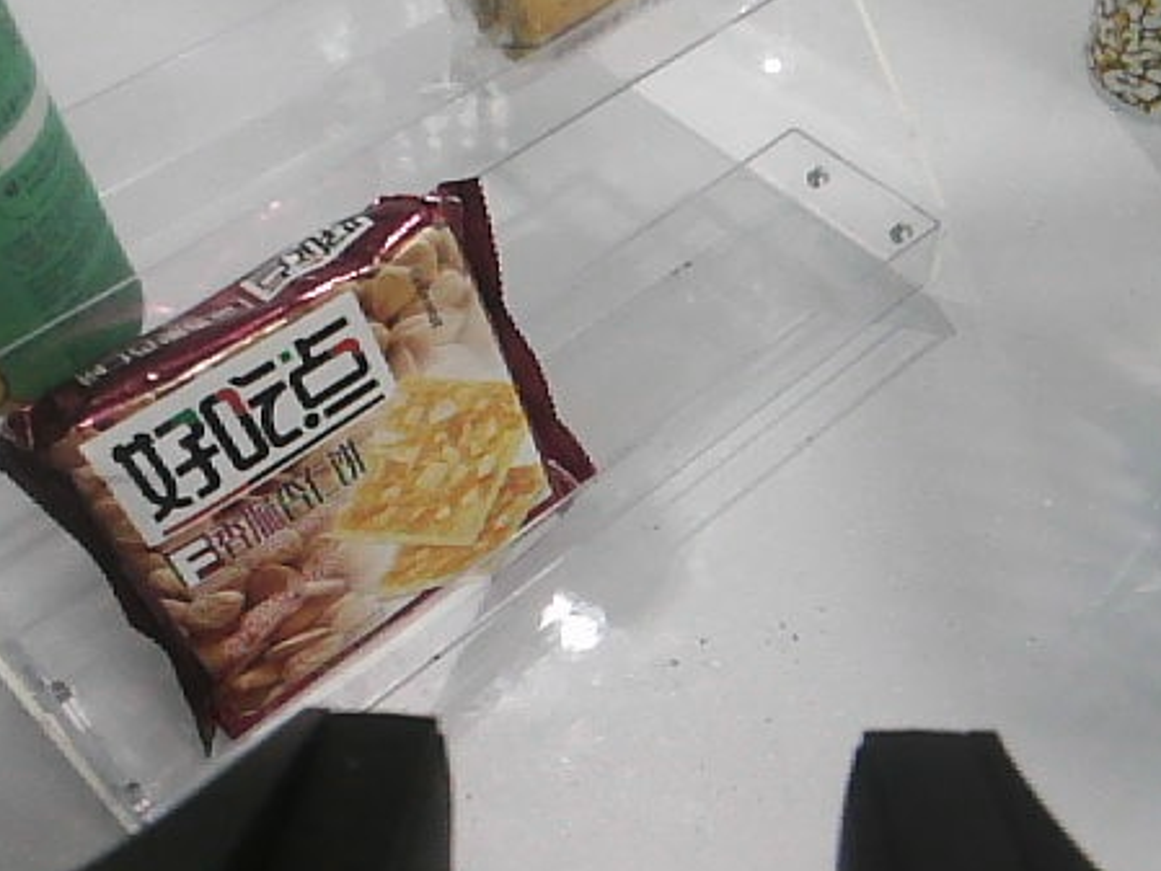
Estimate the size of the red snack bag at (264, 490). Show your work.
Actual span ≈ 13.7 cm
Edges: (111, 582), (521, 336)
Span in the image = √((521 − 111)² + (582 − 336)²) = 478 px
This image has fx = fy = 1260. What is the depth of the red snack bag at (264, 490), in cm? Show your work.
Depth = focal length × actual span / span in the image = 1260 × 13.7 / 478 = 36.1 cm
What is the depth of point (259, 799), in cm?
9.6
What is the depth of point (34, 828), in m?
0.389
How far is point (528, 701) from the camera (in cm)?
40.9
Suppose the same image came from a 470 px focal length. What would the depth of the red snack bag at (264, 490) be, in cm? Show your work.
Depth = focal length × actual span / span in the image = 470 × 13.7 / 478 = 13.5 cm
